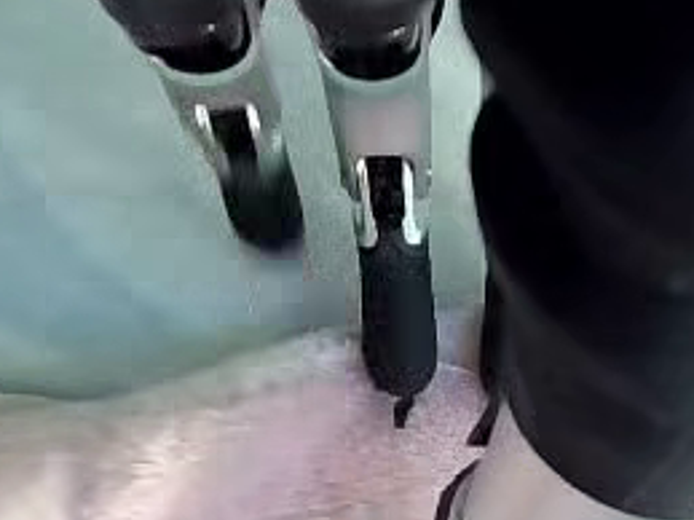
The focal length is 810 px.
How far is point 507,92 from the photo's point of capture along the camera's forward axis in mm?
68

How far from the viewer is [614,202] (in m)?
0.06

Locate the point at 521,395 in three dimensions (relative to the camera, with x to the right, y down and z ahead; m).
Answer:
(0.019, 0.015, 0.088)

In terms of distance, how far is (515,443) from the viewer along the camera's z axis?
9.7 cm

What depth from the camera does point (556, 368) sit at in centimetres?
7.7

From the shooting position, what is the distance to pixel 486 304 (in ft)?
0.54

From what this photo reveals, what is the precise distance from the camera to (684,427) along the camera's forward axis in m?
0.07

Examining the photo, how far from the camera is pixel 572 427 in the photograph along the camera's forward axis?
82 mm

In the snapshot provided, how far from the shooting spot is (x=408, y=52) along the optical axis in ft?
0.38

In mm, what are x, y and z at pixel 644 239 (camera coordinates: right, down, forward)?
(23, -2, 61)

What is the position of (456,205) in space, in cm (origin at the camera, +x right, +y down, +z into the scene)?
(2.3, -1.1, 16.6)

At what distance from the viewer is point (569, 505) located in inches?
3.66
